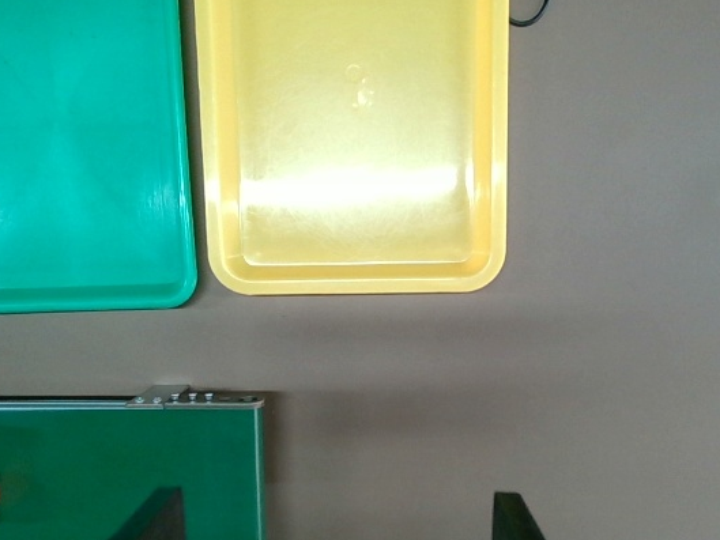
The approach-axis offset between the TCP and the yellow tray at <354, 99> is 13.3 in.
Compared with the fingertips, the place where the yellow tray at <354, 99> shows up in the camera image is higher.
